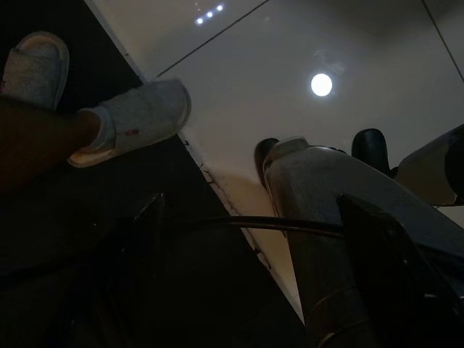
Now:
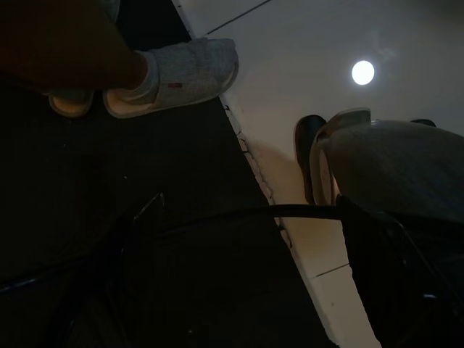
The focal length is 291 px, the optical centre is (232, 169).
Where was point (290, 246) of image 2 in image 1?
[269, 268]
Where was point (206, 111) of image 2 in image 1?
[167, 149]
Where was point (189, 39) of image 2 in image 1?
[140, 84]
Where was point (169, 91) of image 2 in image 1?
[126, 136]
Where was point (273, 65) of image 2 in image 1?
[225, 97]
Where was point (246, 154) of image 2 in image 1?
[211, 184]
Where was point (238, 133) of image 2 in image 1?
[200, 165]
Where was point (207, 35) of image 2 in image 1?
[157, 77]
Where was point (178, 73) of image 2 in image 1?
[133, 118]
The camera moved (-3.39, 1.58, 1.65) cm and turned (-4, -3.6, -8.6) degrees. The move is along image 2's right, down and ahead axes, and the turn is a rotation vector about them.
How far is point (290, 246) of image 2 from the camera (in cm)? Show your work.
Match in image 1: (269, 268)
Lens distortion: small
Corrected for the turn = (269, 268) rotated by (4, 3.6, 8.6) degrees = (273, 252)
Parallax in x = 273 − 290 = -17 px
Pixels from centre = 273 − 232 = 41 px
Depth = (focal length × move right − pixels from centre × move ahead) / parallax = (291 × (-3.39) − 41 × 1.65) / (-17) = (-986.49 − 67.65) / (-17) = -1054.14 / (-17) = 62.0 cm
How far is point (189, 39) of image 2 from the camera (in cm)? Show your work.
Match in image 1: (140, 84)
Lens distortion: small
Corrected for the turn = (140, 84) rotated by (4, 3.6, 8.6) degrees = (173, 51)
Parallax in x = 173 − 189 = -16 px
Pixels from centre = 173 − 232 = -59 px
Depth = (focal length × move right − pixels from centre × move ahead) / parallax = (291 × (-3.39) − (-59) × 1.65) / (-16) = (-986.49 − (-97.35)) / (-16) = -889.14 / (-16) = 55.6 cm
